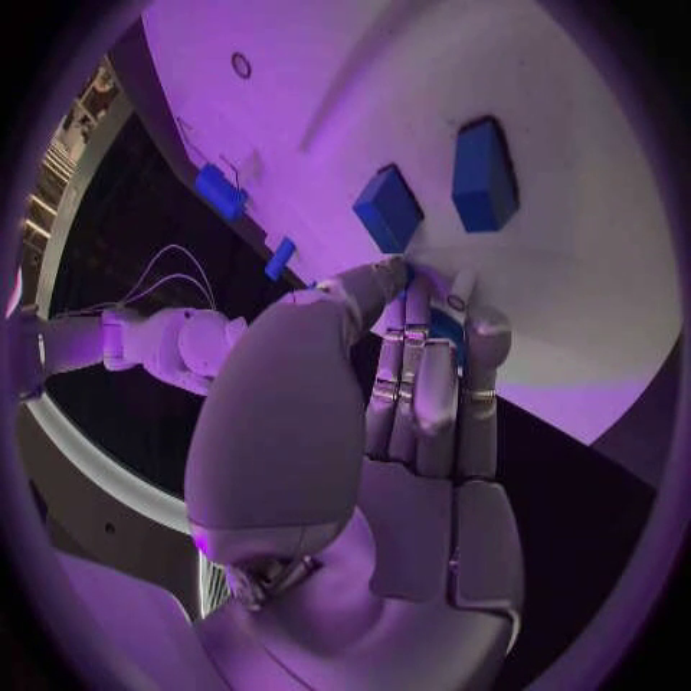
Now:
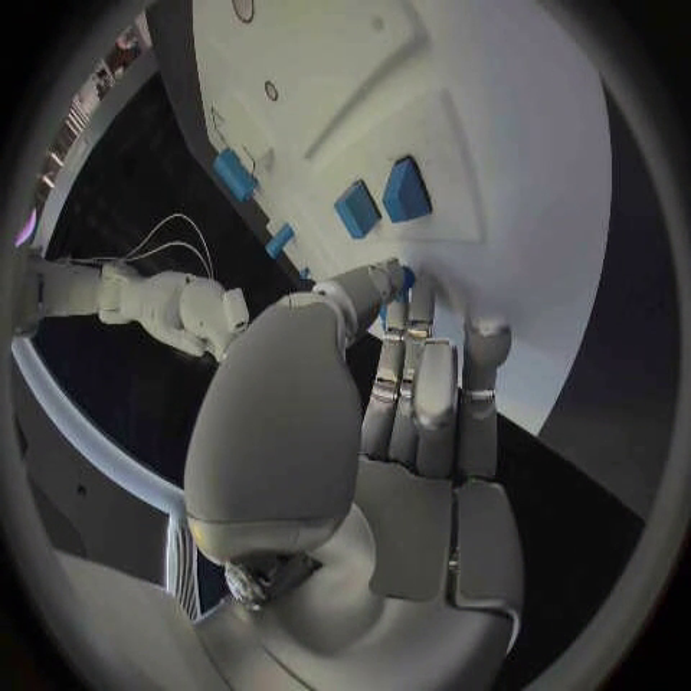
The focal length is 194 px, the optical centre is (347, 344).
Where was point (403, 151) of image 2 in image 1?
[475, 110]
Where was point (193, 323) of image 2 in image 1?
[197, 362]
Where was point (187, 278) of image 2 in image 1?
[187, 313]
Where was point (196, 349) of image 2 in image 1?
[202, 388]
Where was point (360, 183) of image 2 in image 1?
[392, 169]
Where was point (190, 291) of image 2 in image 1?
[192, 326]
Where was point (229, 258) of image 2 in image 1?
[231, 281]
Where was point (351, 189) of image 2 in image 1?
[379, 180]
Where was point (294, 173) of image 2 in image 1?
[288, 174]
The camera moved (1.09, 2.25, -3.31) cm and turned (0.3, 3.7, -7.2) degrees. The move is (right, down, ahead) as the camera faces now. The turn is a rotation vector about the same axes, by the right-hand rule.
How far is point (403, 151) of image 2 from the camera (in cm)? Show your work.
Match in image 1: (475, 110)
Lens distortion: too large to triangulate
Estimated depth ≈ 6.3 cm
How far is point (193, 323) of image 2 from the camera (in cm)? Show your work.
Match in image 1: (197, 362)
Lens distortion: too large to triangulate
Estimated depth ≈ 24.8 cm
